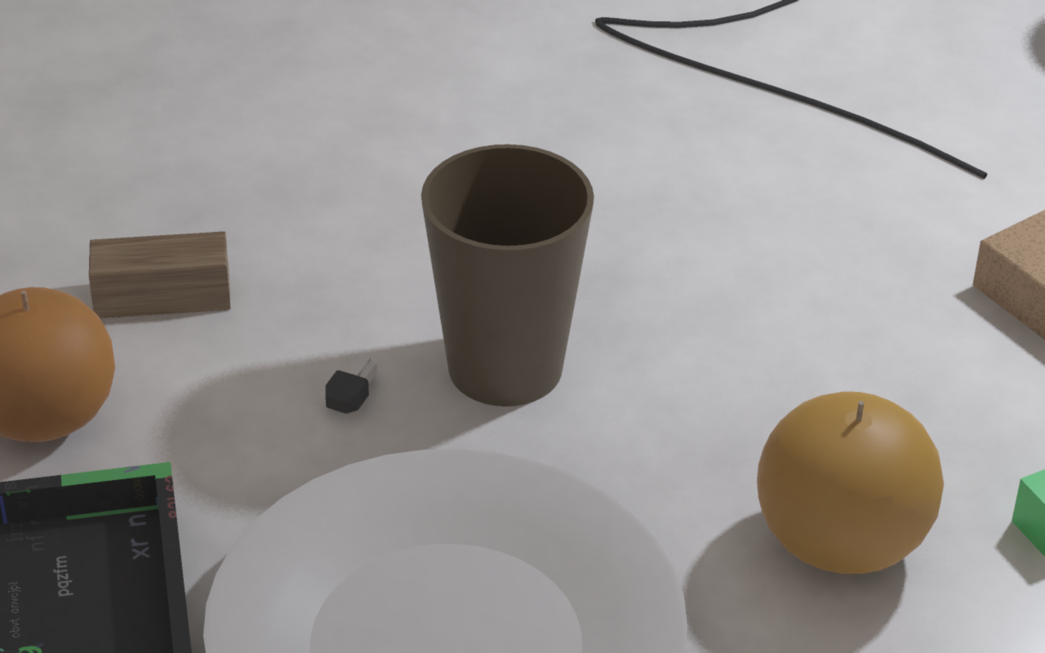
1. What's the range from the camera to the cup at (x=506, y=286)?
1092 mm
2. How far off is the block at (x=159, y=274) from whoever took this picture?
1184 mm
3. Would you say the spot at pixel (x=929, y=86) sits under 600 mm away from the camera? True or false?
False
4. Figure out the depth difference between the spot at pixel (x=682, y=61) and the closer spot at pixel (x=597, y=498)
296 mm
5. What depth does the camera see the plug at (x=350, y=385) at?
1146 mm
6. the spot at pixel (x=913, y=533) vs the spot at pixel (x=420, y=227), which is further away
The spot at pixel (x=420, y=227)
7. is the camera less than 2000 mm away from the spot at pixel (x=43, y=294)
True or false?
True
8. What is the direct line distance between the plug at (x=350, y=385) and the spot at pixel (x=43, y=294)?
152 mm
